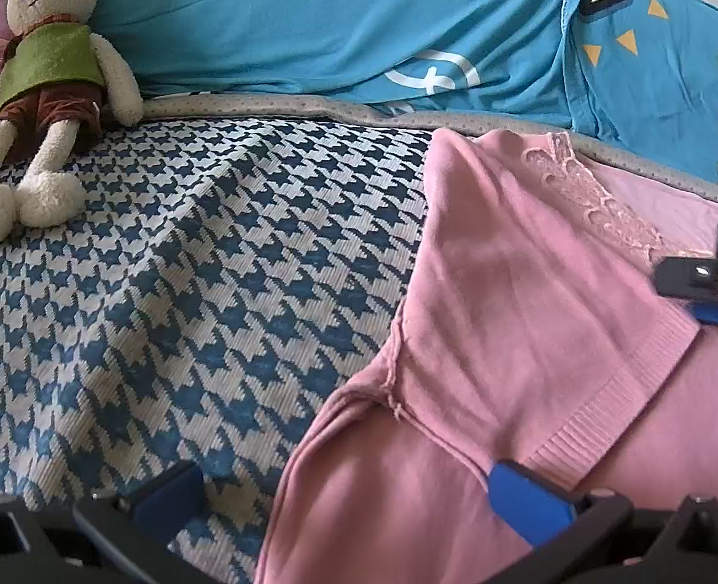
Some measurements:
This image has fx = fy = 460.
the surface at (464, 518) camera depth	12.5 centimeters.
depth at the surface at (417, 330)	16.8 centimeters.
the surface at (101, 31) distance from lens	37.1 centimeters.
the surface at (368, 177) z distance from camera	27.5 centimeters.
direct distance the surface at (417, 330)–the surface at (101, 31)	46.1 centimeters.
the surface at (717, 343) to the surface at (357, 224) straight line	19.6 centimeters.
the surface at (357, 224) vs the surface at (217, 73) closest	The surface at (357, 224).
